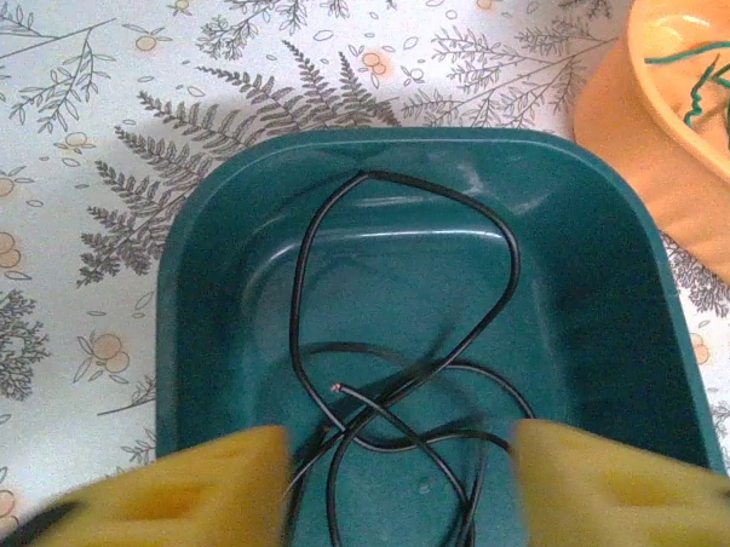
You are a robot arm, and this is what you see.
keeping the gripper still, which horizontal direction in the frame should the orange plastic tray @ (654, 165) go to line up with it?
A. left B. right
A

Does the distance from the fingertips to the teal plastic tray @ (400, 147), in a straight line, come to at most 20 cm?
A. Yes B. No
A

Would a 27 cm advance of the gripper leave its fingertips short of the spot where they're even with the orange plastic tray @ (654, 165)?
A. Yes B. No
B

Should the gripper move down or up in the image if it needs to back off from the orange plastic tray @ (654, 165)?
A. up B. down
B

